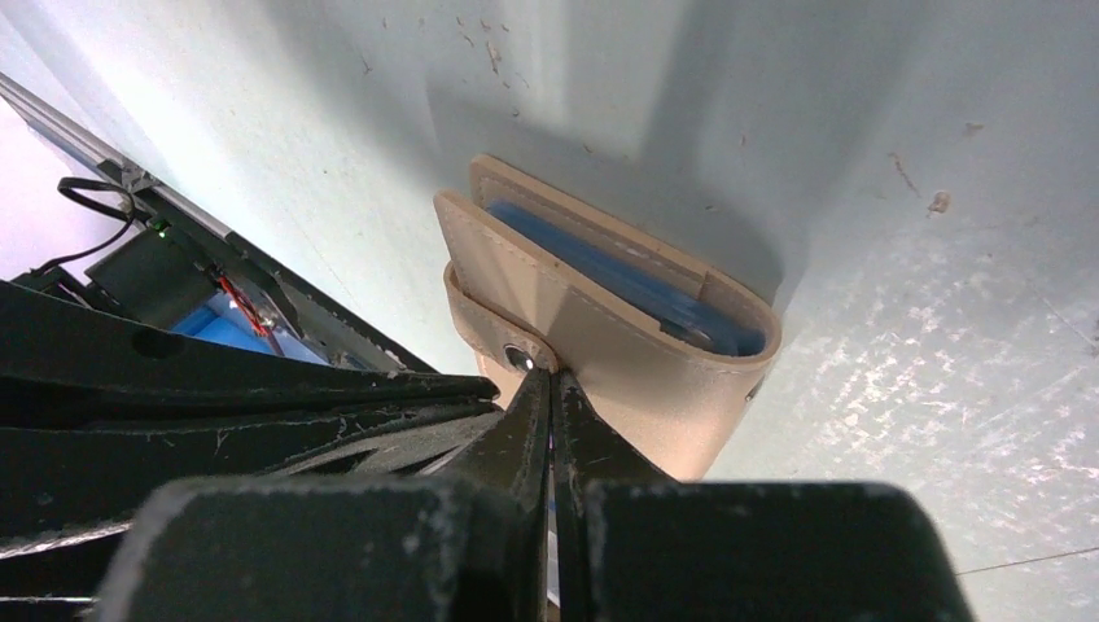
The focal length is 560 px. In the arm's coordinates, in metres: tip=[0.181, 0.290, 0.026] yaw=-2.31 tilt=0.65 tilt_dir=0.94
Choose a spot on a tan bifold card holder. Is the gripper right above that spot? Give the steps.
Tan bifold card holder: at (539, 318)
Going straight down, the gripper lands at: (585, 339)
Offset right in the image ~ -0.003 m
Offset up in the image ~ 0.026 m
Image right, in the arm's axes = (cos(yaw), sin(yaw)) = (cos(-2.31), sin(-2.31)) = (-0.674, -0.739)
Image up, in the arm's axes = (-sin(yaw), cos(yaw)) = (0.739, -0.674)
Move = offset right * image right + offset up * image up = -0.003 * (-0.674, -0.739) + 0.026 * (0.739, -0.674) = (0.021, -0.015) m
New position = tip + move = (0.181, 0.290) + (0.021, -0.015) = (0.202, 0.275) m
Distance to move = sqrt(0.021**2 + (-0.015)**2) = 0.026 m
Lined up (within 0.02 m)? 0.026 >= 0.02, so no
